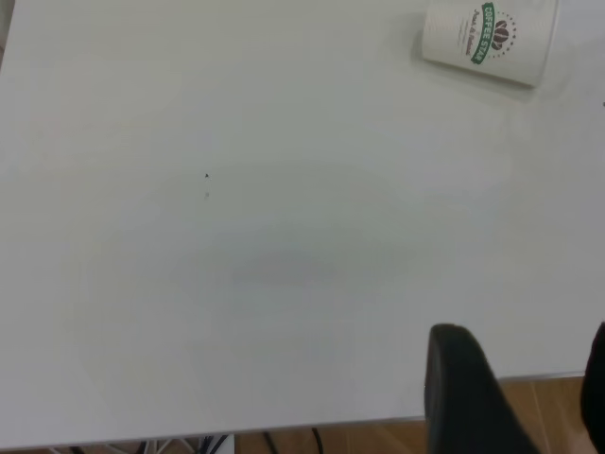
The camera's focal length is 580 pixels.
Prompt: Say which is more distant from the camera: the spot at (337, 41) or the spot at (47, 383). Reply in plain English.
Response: Comparing how far the spot at (337, 41) and the spot at (47, 383) are from the camera, the farther is the spot at (337, 41).

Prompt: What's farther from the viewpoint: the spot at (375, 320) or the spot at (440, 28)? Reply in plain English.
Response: Of the pair the spot at (375, 320) and the spot at (440, 28), the one farther out is the spot at (440, 28).

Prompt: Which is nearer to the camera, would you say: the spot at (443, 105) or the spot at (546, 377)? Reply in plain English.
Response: In the depth comparison of the spot at (443, 105) and the spot at (546, 377), the closer one is the spot at (546, 377).

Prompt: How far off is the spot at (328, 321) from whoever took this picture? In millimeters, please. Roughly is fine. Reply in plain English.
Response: The spot at (328, 321) has a depth from the camera of 492 mm.

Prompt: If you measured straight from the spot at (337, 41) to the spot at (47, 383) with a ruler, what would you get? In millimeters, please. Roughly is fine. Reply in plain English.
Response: The spot at (337, 41) and the spot at (47, 383) are 438 mm apart.

